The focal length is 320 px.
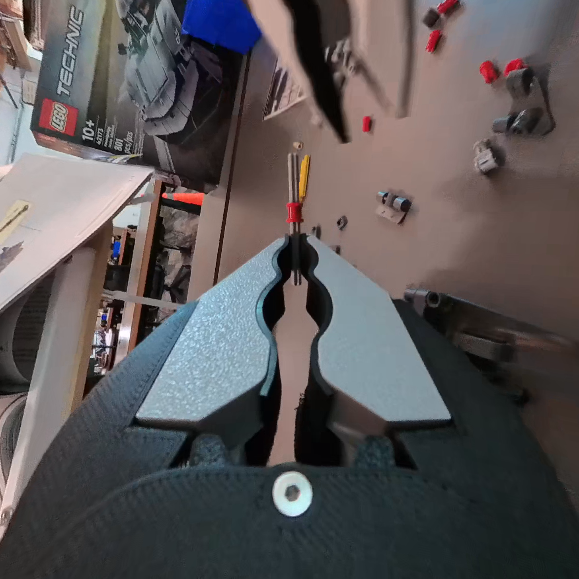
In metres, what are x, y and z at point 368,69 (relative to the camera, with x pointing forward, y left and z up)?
(0.105, -0.027, 0.076)

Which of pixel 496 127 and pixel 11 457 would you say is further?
pixel 11 457

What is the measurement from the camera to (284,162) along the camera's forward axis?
33.9 centimetres

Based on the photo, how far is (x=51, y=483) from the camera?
0.057 metres

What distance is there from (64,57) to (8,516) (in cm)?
51.9

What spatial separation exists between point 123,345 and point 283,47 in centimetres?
189.8

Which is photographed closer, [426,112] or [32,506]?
[32,506]

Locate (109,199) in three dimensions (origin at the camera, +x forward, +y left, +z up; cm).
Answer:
(28.4, 16.0, 8.1)

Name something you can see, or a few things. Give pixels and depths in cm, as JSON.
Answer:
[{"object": "small red bushing", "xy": [294, 212], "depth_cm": 13.2}, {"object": "open instruction booklet", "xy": [16, 241], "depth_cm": 30.2}, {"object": "lego box", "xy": [112, 55], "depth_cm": 44.6}, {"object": "grey table", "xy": [533, 262], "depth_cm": 12.8}]

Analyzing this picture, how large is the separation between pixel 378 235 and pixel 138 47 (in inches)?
19.61

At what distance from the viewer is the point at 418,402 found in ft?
0.222

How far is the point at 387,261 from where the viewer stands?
0.197 m

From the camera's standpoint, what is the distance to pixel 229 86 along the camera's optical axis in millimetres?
531

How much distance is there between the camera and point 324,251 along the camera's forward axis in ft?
0.380

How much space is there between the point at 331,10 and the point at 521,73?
8.5 centimetres

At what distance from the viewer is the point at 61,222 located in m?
0.291

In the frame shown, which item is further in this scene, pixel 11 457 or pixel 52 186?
pixel 52 186

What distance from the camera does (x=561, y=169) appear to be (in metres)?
0.122
